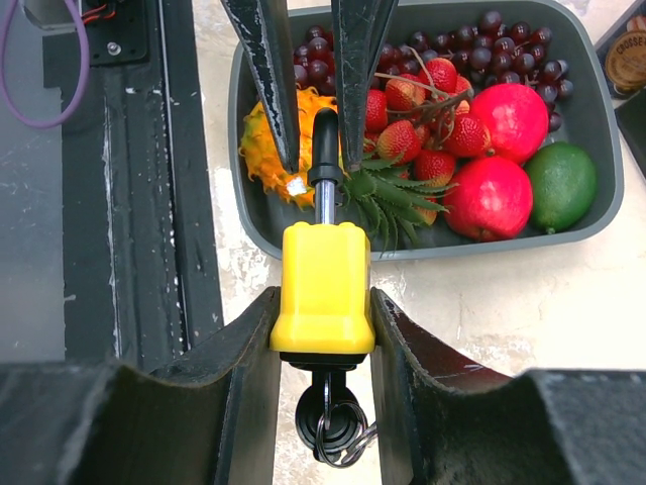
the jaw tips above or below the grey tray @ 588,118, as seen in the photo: below
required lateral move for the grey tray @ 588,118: right
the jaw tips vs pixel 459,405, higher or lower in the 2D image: higher
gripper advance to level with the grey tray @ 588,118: 26 cm
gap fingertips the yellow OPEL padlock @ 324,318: 5 cm
